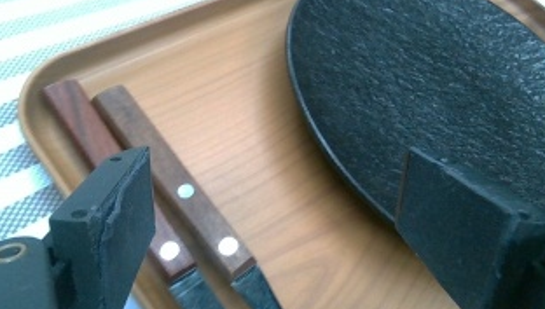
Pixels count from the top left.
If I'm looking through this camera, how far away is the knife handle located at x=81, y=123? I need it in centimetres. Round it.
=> Around 15 cm.
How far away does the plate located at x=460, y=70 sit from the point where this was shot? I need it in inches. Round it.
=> Roughly 10 in from the viewpoint.
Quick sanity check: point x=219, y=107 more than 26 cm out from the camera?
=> No.
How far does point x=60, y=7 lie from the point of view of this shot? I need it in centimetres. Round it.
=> 19 cm from the camera.
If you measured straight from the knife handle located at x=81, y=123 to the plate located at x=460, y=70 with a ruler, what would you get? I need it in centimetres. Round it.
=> About 22 cm.
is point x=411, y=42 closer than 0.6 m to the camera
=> Yes.
